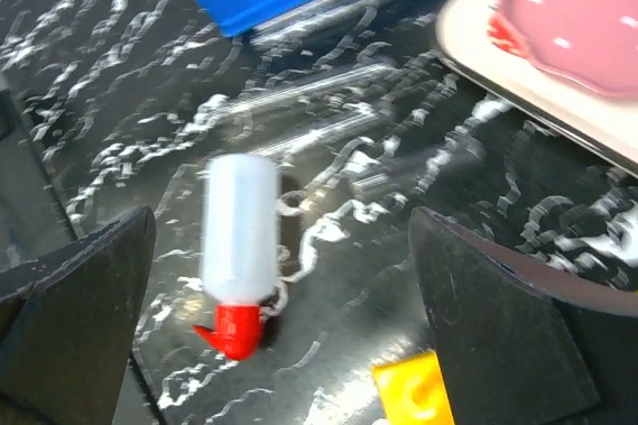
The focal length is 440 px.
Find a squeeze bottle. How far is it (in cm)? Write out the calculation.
Position in the image: (240, 229)
Edge pixels: (231, 357), (247, 155)
Size in the image = √((247 − 231)² + (357 − 155)²) = 203 px
Real size ≈ 14.8 cm
Depth = focal length × real size / size in the image = 440 × 14.8 / 203 = 32.1 cm
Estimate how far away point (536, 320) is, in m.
0.073
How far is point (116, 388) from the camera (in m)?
0.115
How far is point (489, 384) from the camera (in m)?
0.091
